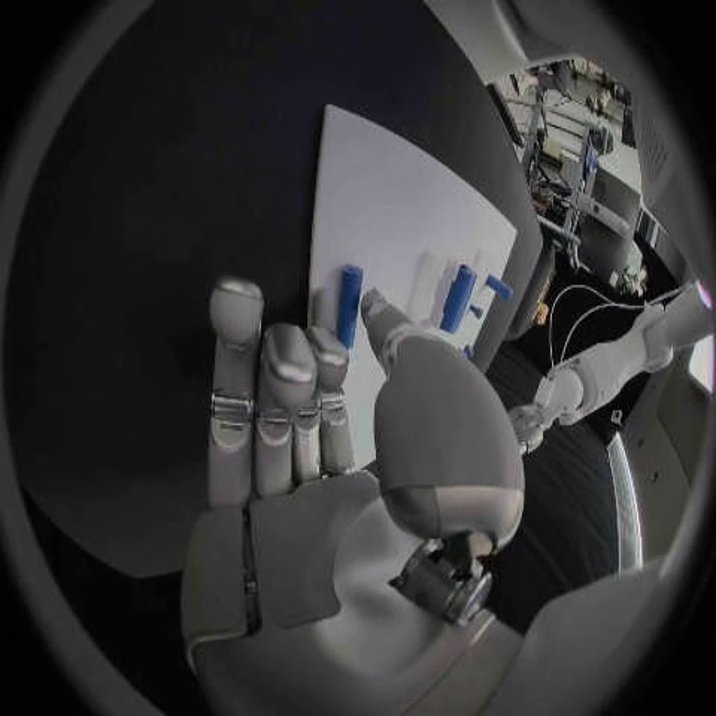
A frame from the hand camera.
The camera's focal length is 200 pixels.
Q1. How far is the blue peg seen at (349, 303) from me, looking through this camera? Answer in a sentence.
A1. From the lens, the blue peg seen at (349, 303) is about 13.7 centimetres away.

Q2. From where the camera is, is the spot at pixel (461, 261) the more distant one compared to the spot at pixel (202, 228)? Reply YES or NO.
A2. YES

Q3. Give me the depth of the spot at pixel (255, 263). Answer in a sentence.
A3. The distance from the camera to the spot at pixel (255, 263) comes out to 10.8 centimetres.

Q4. the depth at the spot at pixel (349, 291)? Answer in a sentence.
A4. The camera is separated from the spot at pixel (349, 291) by 13.2 centimetres.

Q5. Which is nearer in depth, the spot at pixel (351, 402) or the spot at pixel (191, 313)? Answer in a sentence.
A5. Measured from the camera, the closer of the spot at pixel (351, 402) and the spot at pixel (191, 313) is the spot at pixel (191, 313).

Q6. camera to the spot at pixel (501, 263) distance pls
Answer in a sentence.
A6. The distance from the camera to the spot at pixel (501, 263) comes out to 29.8 centimetres.

